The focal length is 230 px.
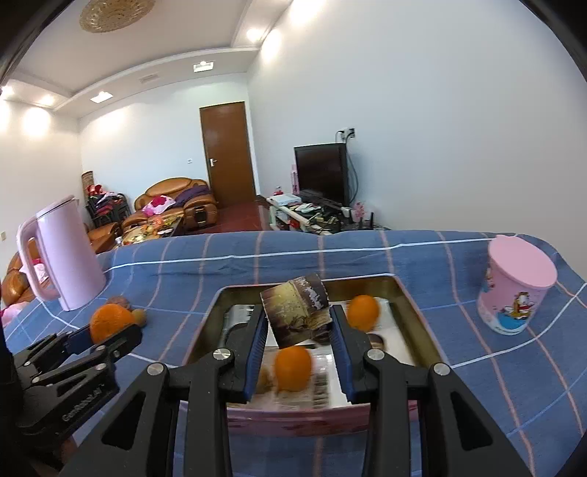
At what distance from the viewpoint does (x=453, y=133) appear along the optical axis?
733 mm

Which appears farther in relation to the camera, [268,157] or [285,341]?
[268,157]

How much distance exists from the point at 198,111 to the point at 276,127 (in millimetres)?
1985

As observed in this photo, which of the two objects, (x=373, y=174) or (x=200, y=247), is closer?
(x=200, y=247)

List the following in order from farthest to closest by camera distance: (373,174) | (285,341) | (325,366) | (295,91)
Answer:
(295,91) → (373,174) → (325,366) → (285,341)

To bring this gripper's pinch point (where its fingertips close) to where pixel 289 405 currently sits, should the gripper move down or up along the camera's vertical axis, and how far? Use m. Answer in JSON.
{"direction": "down", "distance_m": 0.090}

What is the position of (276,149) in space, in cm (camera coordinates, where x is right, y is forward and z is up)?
(-28.0, 291.5, 143.6)

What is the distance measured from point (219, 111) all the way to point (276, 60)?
187.2cm

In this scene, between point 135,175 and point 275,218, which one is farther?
point 135,175

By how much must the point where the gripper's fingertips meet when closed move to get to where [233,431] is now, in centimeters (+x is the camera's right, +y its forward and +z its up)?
(-4.9, 0.0, -10.2)

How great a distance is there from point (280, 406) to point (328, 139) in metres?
1.91

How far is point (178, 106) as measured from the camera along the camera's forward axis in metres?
3.15

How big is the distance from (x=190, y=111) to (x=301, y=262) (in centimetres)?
447.2

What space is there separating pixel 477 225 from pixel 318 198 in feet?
4.14

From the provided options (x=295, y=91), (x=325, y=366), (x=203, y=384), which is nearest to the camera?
(x=203, y=384)

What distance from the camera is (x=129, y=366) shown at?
0.610ft

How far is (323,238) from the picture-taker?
12.15 inches

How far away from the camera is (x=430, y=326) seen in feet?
0.70

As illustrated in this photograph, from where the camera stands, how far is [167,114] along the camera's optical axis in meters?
3.11

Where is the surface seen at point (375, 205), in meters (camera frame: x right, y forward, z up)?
(0.528, 1.416, 0.313)

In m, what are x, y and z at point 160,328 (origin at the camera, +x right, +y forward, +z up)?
(-0.181, 0.249, -0.101)

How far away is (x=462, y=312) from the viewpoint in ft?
0.71

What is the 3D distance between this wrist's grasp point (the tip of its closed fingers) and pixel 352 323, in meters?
0.11

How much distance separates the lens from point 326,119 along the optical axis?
1638 mm

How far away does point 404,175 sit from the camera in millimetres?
1108

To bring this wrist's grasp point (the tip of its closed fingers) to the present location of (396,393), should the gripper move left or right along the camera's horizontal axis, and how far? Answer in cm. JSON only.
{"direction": "right", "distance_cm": 3.0}

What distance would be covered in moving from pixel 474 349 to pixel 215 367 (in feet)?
0.80
